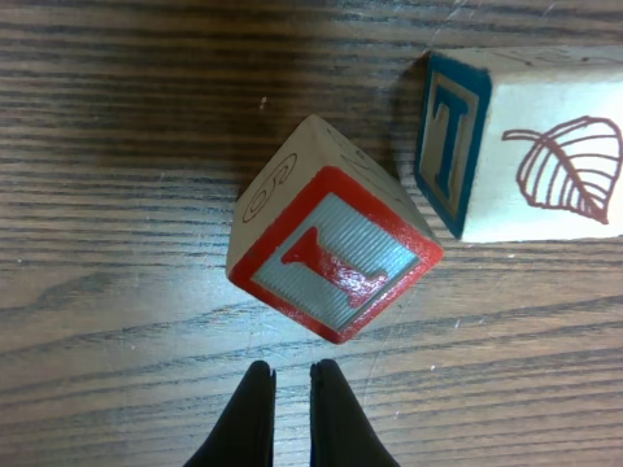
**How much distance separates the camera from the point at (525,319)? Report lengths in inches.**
Looking through the camera, the point at (525,319) is about 5.1 inches away.

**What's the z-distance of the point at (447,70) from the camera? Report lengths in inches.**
The distance from the camera to the point at (447,70) is 3.1 inches.

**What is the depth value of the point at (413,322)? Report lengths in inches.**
The camera is separated from the point at (413,322) by 5.0 inches.

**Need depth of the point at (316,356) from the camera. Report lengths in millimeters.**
In this image, the depth of the point at (316,356) is roughly 131 millimeters.

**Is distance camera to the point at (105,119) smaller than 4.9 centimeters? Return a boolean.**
false

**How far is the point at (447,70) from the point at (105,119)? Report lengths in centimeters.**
As the crow flies, the point at (447,70) to the point at (105,119) is 7.1 centimeters.

